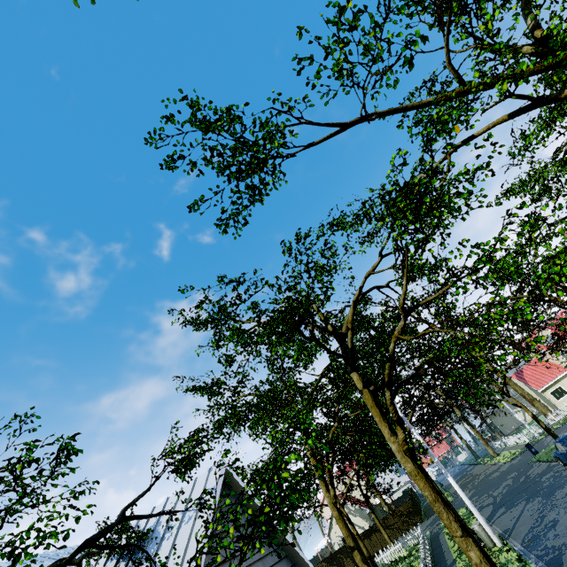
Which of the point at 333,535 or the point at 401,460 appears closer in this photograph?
the point at 401,460

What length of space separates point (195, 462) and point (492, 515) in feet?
78.4

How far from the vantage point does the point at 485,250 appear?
21.0ft

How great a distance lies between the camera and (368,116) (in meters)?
8.61

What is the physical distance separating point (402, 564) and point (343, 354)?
19637mm

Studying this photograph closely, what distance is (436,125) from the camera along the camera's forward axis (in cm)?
705

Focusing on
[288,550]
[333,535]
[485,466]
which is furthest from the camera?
[485,466]

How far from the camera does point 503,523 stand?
54.5 ft

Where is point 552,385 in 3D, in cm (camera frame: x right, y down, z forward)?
(3817, 1453, 4025)

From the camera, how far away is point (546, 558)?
10742 mm

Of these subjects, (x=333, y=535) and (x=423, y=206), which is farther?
(x=333, y=535)

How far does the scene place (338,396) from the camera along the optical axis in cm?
1366

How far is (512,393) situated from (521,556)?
5630cm

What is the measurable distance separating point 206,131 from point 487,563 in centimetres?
1395

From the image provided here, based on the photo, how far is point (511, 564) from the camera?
11539 millimetres

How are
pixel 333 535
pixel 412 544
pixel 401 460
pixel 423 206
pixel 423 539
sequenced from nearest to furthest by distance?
pixel 423 206, pixel 401 460, pixel 423 539, pixel 412 544, pixel 333 535

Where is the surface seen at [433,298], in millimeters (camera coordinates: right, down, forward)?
(4091, 398, 7723)

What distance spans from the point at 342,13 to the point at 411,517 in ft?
147

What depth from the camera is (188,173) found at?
29.0 feet

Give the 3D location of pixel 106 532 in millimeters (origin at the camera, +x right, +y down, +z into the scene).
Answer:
(-2598, 3667, 4168)

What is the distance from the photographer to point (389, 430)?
973cm

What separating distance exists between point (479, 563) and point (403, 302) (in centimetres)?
718

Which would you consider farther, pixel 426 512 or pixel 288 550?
pixel 426 512
